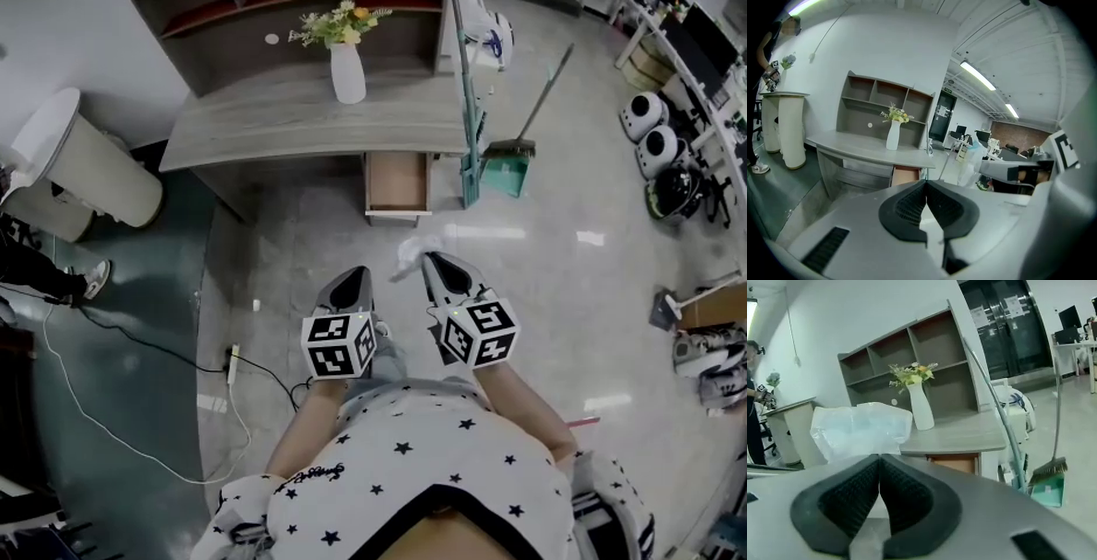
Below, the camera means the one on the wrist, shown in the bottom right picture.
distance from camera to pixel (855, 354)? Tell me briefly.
The distance from the camera to pixel (855, 354) is 85.8 cm.
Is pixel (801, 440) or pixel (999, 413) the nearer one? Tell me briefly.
Comparing pixel (801, 440) with pixel (999, 413), the nearer to the camera is pixel (999, 413).
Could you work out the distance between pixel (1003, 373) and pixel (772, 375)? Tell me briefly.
Going straight from pixel (1003, 373) to pixel (772, 375) covers 391.2 cm.
